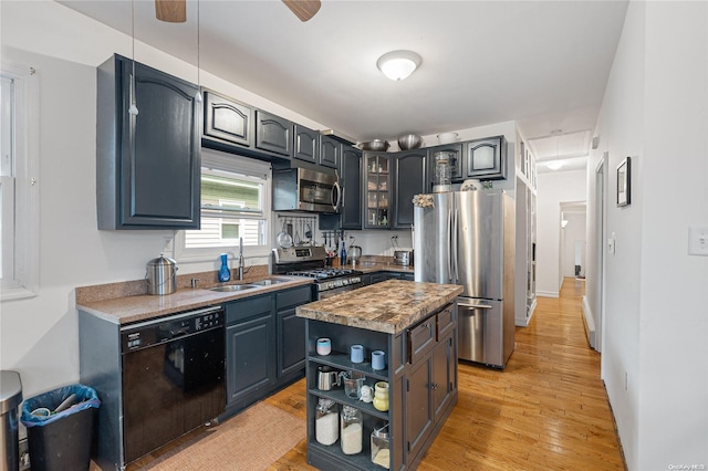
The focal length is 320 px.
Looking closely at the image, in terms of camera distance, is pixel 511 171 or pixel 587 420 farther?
pixel 511 171

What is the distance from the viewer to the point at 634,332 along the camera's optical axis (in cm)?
172

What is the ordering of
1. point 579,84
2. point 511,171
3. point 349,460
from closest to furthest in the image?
1. point 349,460
2. point 579,84
3. point 511,171

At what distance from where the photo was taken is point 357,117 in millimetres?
4086

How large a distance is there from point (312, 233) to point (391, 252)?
57.9 inches

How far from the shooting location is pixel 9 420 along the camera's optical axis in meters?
1.59

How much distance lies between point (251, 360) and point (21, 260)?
1575 millimetres

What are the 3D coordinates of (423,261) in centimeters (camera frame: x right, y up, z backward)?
(78, -30, -368)

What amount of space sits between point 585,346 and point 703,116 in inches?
133

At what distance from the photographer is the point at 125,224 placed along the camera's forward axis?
2133 millimetres

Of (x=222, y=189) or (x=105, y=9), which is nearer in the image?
(x=105, y=9)

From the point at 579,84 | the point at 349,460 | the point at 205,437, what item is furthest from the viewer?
the point at 579,84

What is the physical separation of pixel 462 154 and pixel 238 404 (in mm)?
3632

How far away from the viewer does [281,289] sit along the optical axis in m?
2.82

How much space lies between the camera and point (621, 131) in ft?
7.33

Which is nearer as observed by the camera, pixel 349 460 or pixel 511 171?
pixel 349 460

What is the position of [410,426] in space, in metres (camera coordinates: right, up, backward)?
(0.32, -1.08, -1.83)

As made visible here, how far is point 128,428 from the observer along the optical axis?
184 centimetres

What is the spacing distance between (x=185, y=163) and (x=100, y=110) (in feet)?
1.96

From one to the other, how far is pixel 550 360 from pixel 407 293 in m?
2.35

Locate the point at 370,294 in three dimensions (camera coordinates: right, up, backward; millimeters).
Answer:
(113, -415, -2275)

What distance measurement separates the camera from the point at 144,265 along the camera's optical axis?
2.46 metres

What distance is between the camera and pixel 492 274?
330 cm
